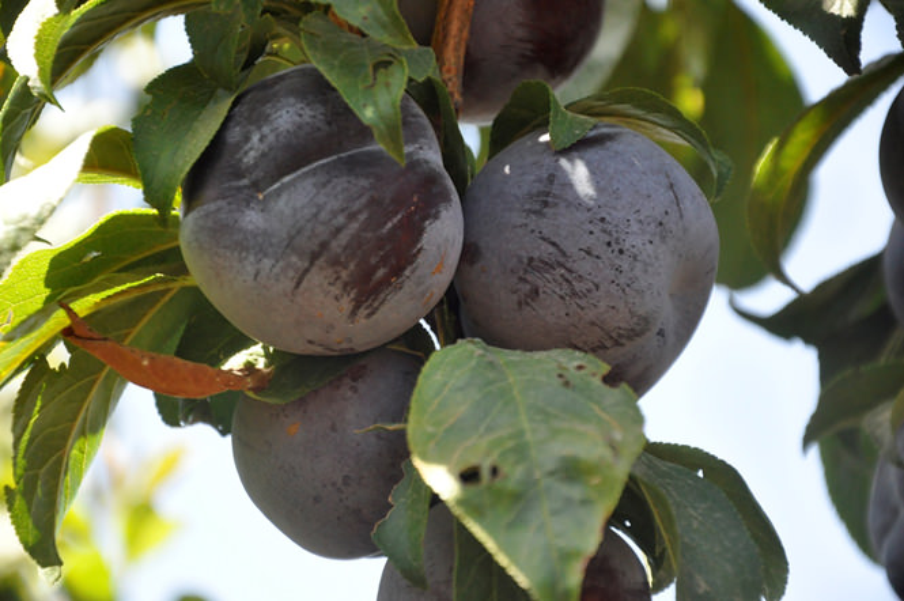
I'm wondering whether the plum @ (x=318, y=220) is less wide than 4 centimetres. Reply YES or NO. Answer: NO
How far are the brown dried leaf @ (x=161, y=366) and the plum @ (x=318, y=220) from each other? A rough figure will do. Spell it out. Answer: Four centimetres
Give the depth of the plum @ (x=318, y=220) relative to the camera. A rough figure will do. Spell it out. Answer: Thirty-three centimetres
